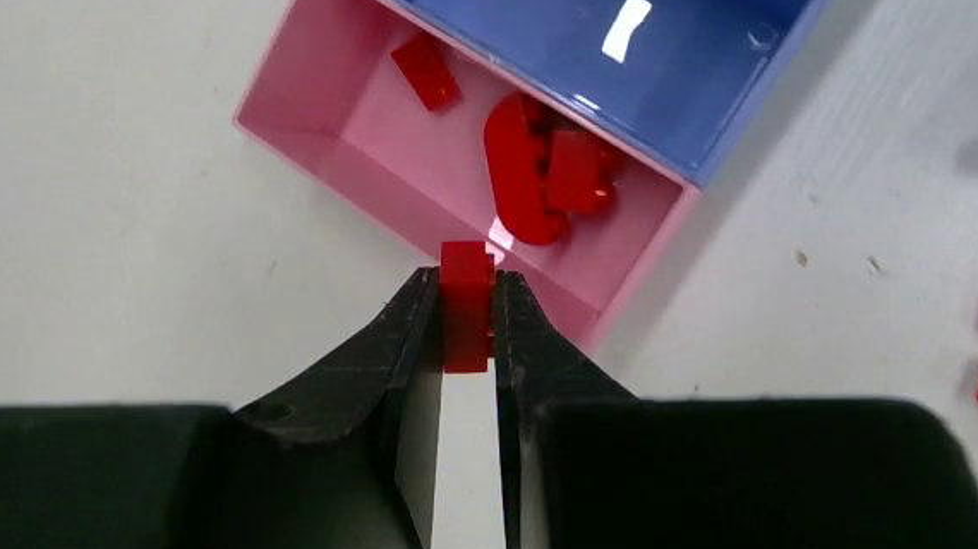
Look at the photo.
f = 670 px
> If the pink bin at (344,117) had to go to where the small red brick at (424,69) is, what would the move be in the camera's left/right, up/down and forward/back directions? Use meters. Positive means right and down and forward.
[0.041, -0.018, -0.022]
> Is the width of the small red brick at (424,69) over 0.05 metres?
No
